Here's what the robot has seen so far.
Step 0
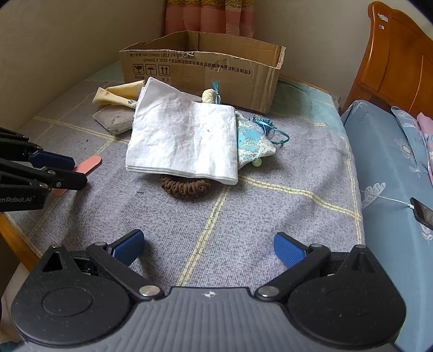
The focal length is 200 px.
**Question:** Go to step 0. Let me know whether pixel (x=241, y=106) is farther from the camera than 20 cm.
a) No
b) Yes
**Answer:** b) Yes

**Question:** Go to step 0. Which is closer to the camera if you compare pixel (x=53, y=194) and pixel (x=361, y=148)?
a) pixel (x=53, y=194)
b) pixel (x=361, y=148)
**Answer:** a) pixel (x=53, y=194)

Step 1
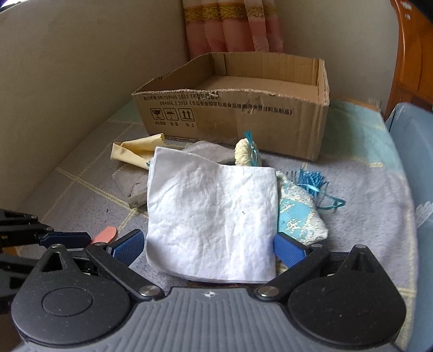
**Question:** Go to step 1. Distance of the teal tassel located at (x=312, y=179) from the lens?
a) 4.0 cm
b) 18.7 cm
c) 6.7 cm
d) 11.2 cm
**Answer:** b) 18.7 cm

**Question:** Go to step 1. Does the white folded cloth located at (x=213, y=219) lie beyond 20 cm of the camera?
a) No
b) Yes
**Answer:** a) No

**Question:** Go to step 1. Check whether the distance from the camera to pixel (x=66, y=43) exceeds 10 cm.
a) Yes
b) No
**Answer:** a) Yes

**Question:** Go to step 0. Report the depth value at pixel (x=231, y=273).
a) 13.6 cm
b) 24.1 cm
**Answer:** a) 13.6 cm

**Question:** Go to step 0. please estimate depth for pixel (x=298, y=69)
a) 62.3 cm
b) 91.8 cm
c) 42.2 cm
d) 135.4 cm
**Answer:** b) 91.8 cm

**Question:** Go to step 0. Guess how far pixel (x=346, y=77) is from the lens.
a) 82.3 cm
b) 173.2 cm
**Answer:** a) 82.3 cm

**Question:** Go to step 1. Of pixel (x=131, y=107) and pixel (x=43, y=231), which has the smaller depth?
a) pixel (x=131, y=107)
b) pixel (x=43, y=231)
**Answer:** b) pixel (x=43, y=231)

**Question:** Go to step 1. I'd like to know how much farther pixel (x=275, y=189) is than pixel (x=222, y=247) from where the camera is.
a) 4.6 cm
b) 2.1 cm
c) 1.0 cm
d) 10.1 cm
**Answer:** b) 2.1 cm

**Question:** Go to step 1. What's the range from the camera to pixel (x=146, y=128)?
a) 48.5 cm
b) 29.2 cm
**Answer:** b) 29.2 cm

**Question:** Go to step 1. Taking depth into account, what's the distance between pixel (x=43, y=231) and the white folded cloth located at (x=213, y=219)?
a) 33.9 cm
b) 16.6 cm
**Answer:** b) 16.6 cm

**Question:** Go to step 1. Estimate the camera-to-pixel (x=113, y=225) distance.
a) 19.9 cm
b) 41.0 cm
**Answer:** a) 19.9 cm

